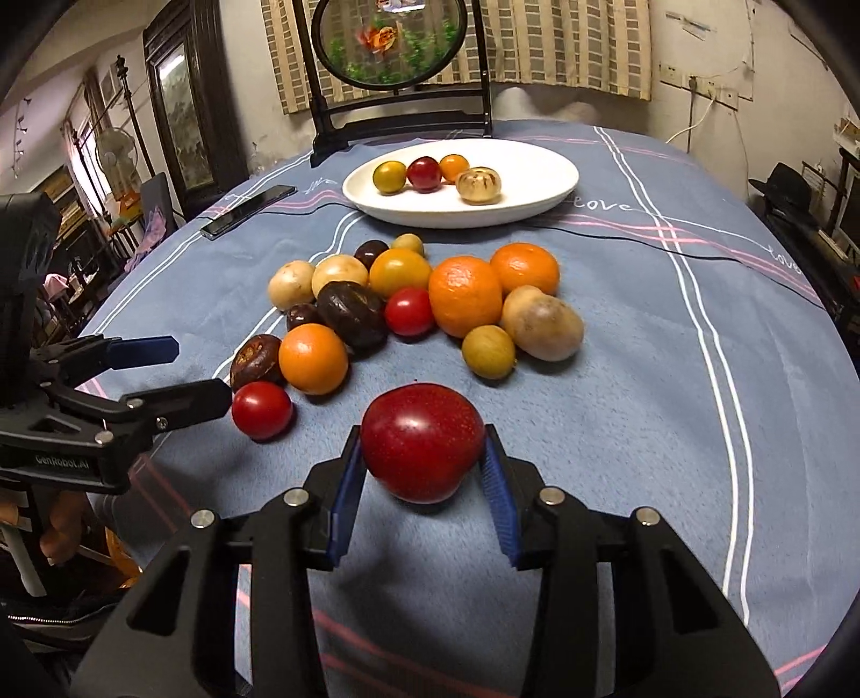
- Toward which side of the frame must the white oval plate at (538, 177) be moved to get to the phone? Say left or right.
- left
- To drag the small orange at (464, 286) across to the white oval plate at (538, 177), does it go up or down in the image?
- up
- In the photo, is the phone further right or further left than the small orange at (464, 286)?
- left
- With an aperture of 16 mm, is the gripper too narrow for the small orange at (464, 286)?
- yes
- Judging by depth from the camera, is the phone farther or closer than the small orange at (464, 286)?
- farther
- If the small orange at (464, 286) stays put, does the white oval plate at (538, 177) need a nudge closer to the camera or farther from the camera to meet it?
- closer
